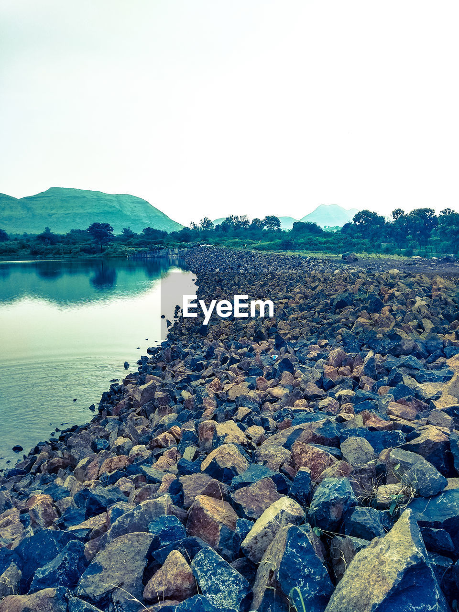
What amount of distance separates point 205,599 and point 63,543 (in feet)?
4.43

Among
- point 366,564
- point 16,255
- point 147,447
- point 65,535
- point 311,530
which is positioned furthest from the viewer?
point 16,255

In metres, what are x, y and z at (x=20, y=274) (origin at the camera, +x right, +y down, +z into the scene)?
(-24.61, -3.74, 47.34)

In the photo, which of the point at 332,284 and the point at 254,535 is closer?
the point at 254,535

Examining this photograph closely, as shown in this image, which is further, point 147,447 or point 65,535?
point 147,447

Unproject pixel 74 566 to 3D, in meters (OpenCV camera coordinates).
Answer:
(-0.96, 1.61, 2.50)

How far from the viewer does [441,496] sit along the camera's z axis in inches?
97.3

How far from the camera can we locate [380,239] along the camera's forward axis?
43938mm

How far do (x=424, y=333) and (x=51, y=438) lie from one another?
286 inches

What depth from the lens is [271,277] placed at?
20734 millimetres

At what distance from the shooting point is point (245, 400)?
5355mm

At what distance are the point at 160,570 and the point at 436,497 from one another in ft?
5.62

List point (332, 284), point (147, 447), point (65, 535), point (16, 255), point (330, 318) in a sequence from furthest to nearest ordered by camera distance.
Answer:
point (16, 255)
point (332, 284)
point (330, 318)
point (147, 447)
point (65, 535)

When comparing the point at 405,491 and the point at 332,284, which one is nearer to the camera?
the point at 405,491

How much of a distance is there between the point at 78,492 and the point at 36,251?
267 feet

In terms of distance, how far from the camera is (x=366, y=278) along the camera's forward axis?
1343 cm

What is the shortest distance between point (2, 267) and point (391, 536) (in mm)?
64743

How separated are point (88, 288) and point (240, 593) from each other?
112 ft

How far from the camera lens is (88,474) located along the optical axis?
4.78 meters

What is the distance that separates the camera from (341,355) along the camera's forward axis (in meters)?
6.50

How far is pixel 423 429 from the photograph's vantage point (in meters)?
3.35

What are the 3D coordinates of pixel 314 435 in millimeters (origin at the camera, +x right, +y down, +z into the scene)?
(744, 1137, 3525)

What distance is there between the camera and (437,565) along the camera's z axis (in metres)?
2.03
